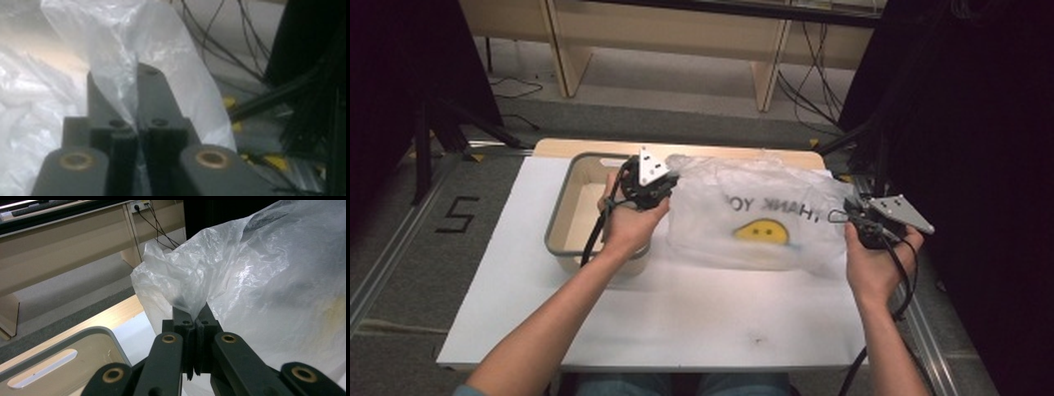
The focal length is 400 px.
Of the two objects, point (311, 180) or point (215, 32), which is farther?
point (215, 32)

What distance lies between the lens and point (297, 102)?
142.4 centimetres

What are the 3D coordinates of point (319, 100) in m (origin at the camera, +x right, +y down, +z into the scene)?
(0.428, 0.004, 1.335)

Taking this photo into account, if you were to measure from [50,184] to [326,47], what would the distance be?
138.2cm

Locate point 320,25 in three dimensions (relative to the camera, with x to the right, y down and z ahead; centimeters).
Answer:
(43.4, -22.4, 131.6)

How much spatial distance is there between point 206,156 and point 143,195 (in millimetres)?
17

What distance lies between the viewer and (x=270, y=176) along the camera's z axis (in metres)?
1.366

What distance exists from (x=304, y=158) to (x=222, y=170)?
1.455m

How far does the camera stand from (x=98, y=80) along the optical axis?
0.108 metres

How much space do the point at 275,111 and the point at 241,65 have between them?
0.377m

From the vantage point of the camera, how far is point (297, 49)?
138.9 cm

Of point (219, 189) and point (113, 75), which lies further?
point (113, 75)

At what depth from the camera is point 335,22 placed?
129.8cm

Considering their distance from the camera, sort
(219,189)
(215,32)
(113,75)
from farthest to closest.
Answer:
(215,32) → (113,75) → (219,189)

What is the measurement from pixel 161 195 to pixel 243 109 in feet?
4.464

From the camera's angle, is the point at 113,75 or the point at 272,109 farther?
the point at 272,109

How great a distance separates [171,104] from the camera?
0.092m

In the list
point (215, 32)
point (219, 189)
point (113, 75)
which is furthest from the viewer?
point (215, 32)

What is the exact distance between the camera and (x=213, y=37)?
6.005 feet

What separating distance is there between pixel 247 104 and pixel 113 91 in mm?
1344

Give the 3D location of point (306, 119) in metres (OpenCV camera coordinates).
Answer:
(0.404, 0.063, 1.381)

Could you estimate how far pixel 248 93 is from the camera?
5.614 ft

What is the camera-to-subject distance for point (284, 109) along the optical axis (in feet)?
4.935
